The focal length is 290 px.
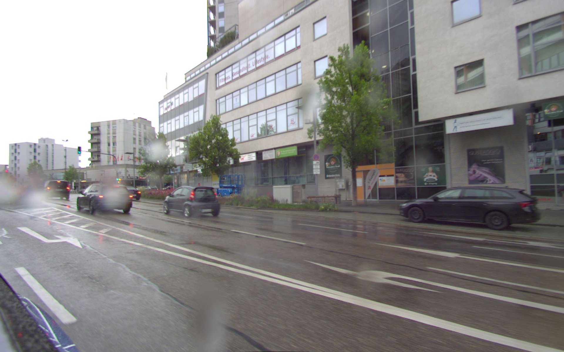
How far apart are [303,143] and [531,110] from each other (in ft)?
55.1

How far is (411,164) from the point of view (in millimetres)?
25478

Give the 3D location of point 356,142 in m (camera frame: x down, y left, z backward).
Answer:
(-2.25, -5.61, -20.95)

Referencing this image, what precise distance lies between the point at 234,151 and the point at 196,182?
1777 cm

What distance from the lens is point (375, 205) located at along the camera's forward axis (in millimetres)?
20208

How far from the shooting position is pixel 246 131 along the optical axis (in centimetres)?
3554

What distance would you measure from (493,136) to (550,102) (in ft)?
11.1

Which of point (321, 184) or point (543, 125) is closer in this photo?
point (543, 125)

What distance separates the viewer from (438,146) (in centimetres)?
2085

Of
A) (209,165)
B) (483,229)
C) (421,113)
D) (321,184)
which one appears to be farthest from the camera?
(209,165)

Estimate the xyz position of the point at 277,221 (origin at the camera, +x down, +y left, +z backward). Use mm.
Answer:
(3060, 40, -19677)

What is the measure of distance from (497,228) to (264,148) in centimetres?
2452

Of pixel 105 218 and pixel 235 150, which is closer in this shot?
pixel 105 218

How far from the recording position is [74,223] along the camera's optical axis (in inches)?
426

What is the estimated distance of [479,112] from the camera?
61.0 ft

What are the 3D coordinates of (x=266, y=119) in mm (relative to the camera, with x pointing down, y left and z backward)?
(-5960, 1223, -32412)

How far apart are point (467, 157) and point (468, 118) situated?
281cm

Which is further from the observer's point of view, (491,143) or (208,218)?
(491,143)

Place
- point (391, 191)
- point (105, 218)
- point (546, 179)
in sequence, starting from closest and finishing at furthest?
point (105, 218), point (546, 179), point (391, 191)

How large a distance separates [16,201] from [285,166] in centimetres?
2543

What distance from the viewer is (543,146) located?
20.9 meters

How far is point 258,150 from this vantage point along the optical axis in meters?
33.1

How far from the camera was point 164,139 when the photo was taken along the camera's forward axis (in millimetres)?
46232
